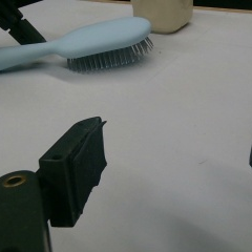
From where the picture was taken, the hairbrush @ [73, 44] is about 26.4 cm away.
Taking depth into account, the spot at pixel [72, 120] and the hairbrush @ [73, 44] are 9.9 cm apart.
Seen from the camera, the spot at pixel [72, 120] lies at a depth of 21.5 cm.
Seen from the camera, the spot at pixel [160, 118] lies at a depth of 19.7 cm.
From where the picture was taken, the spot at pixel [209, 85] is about 22.5 cm away.
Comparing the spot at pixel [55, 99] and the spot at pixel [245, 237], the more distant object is the spot at pixel [55, 99].
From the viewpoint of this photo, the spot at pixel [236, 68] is 24.2 cm away.
